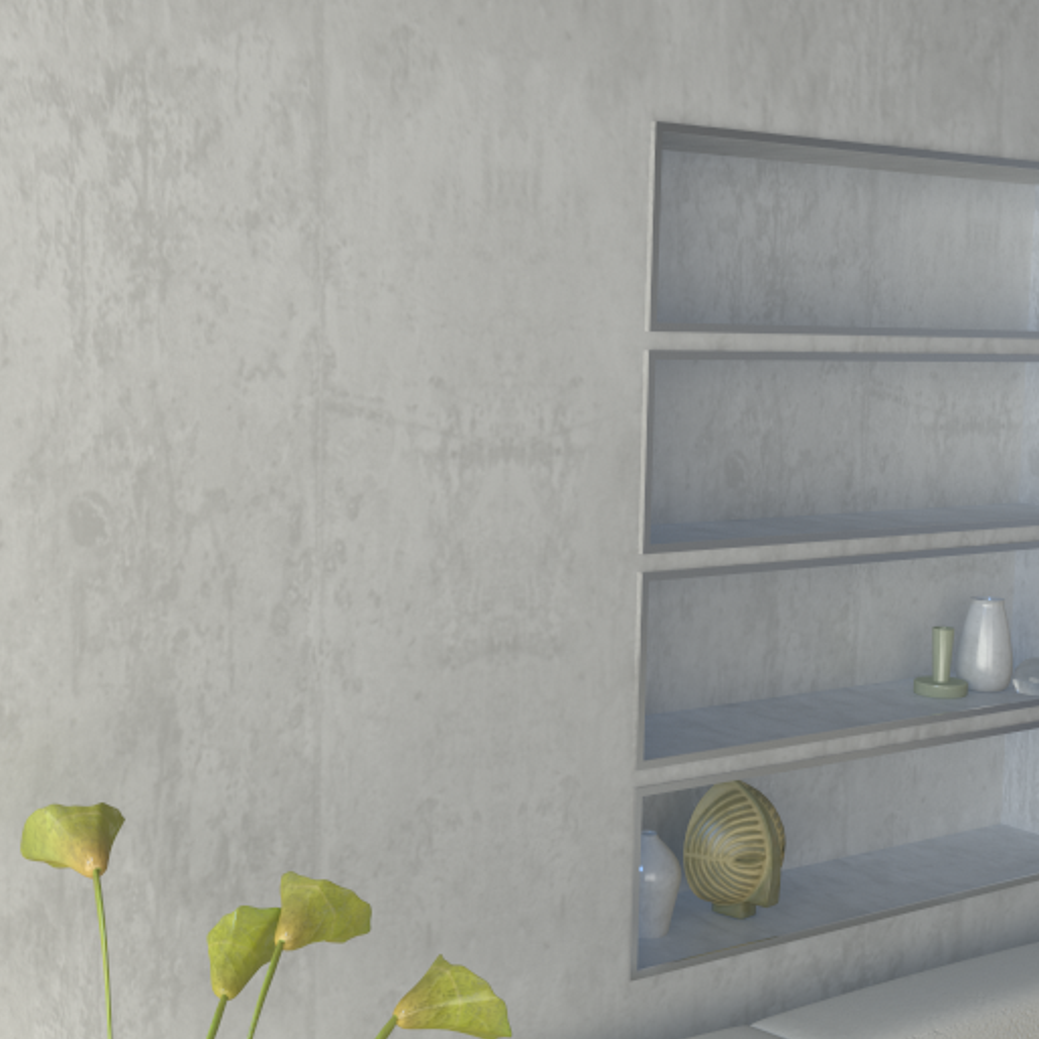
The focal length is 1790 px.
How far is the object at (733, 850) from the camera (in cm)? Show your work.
Edge pixels: (733, 780), (733, 917)
True size ≈ 17.7 cm
Size in pixels = 917 - 780 = 137 px
Depth = focal length * true size / size in pixels = 1790 * 17.7 / 137 = 231.3 cm
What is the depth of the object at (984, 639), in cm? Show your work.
Edge pixels: (985, 597), (984, 692)
True size ≈ 13.6 cm
Size in pixels = sqrt((985 - 984)^2 + (692 - 597)^2) = 95 px
Depth = focal length * true size / size in pixels = 1790 * 13.6 / 95 = 256.3 cm
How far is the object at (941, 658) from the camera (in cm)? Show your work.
Edge pixels: (941, 625), (941, 699)
True size ≈ 10.4 cm
Size in pixels = 699 - 625 = 74 px
Depth = focal length * true size / size in pixels = 1790 * 10.4 / 74 = 251.6 cm
